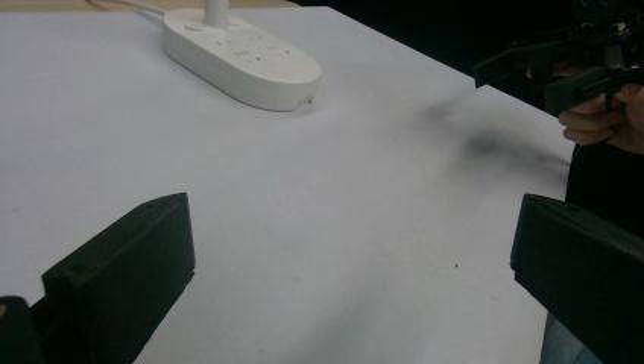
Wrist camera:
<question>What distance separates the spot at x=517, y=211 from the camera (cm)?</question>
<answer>The depth is 29.8 centimetres.</answer>
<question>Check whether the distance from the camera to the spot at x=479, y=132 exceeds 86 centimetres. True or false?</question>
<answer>false</answer>
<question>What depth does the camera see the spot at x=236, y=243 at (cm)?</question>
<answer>Close to 19.2 centimetres.</answer>
